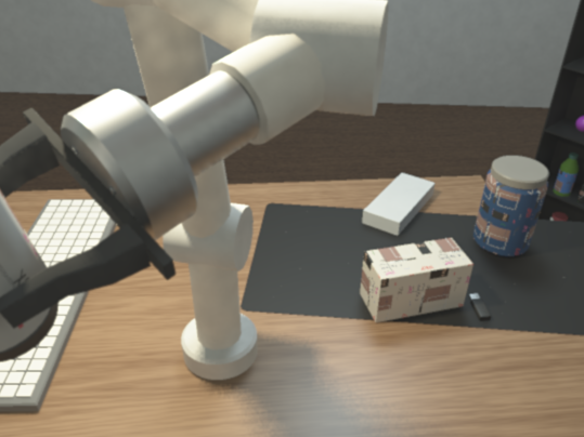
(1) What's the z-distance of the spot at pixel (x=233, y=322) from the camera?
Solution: 672 millimetres
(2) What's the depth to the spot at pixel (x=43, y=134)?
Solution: 306 millimetres
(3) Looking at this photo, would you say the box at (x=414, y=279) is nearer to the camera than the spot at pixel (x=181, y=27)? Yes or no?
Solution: no
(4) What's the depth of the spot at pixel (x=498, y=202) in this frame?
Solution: 849 millimetres
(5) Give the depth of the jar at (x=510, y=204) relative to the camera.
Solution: 839 millimetres
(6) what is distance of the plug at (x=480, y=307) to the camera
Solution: 783 millimetres
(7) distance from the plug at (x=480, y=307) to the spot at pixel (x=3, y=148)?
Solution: 653 millimetres
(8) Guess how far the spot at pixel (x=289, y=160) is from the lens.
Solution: 2906 millimetres
